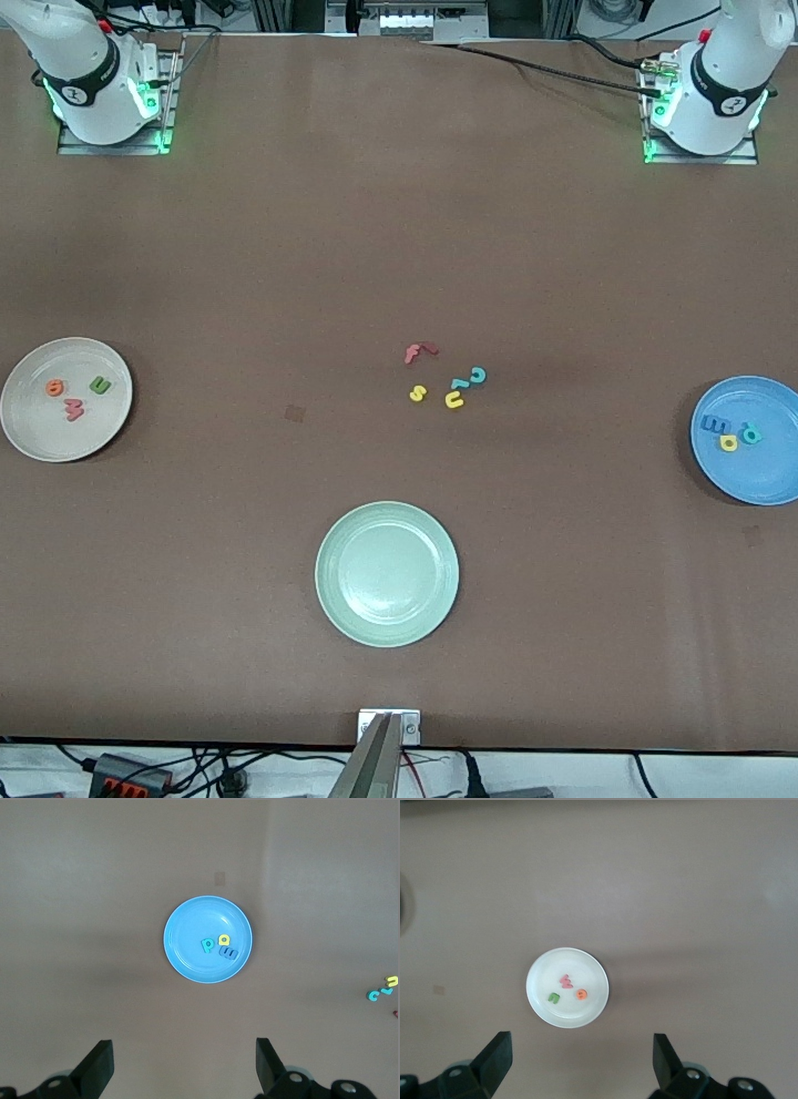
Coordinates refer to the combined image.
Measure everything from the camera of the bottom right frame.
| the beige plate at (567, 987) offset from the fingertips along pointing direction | 43 cm. |
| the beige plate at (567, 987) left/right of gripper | Left. |
